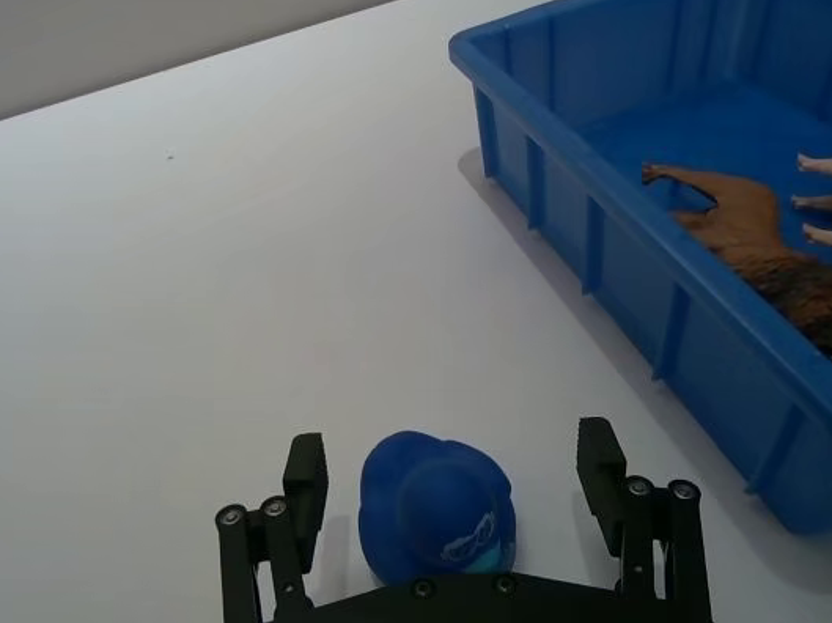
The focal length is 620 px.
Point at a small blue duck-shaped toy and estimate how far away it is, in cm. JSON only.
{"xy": [438, 515], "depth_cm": 15.3}
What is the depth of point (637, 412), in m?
0.210
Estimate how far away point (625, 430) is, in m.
0.206
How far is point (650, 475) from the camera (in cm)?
19.4
